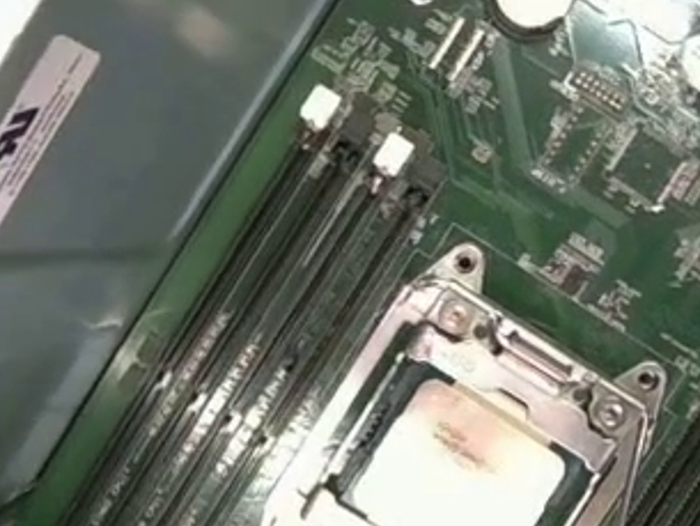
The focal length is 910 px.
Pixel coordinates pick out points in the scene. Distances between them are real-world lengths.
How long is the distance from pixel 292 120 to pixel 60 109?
0.11m

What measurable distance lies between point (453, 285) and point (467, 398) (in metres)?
0.03

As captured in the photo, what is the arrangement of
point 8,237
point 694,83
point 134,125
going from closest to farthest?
point 8,237 → point 134,125 → point 694,83

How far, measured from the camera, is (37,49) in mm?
118

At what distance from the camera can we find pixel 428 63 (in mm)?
235

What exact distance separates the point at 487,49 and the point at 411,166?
38 millimetres

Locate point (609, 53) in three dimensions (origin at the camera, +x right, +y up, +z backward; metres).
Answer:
(0.067, 0.054, -0.231)

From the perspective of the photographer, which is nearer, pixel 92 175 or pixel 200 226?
pixel 92 175

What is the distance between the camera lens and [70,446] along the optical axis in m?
0.24

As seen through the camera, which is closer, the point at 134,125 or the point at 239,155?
the point at 134,125

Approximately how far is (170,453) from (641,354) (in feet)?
0.41

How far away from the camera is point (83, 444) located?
0.802 ft

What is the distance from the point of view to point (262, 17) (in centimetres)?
19.7

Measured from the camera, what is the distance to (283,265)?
0.24 m

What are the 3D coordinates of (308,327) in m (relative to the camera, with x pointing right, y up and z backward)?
(-0.010, -0.017, -0.238)

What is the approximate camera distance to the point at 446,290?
0.23 metres

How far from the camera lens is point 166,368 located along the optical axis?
0.24 metres

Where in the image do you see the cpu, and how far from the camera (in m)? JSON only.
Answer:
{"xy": [455, 467], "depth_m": 0.229}
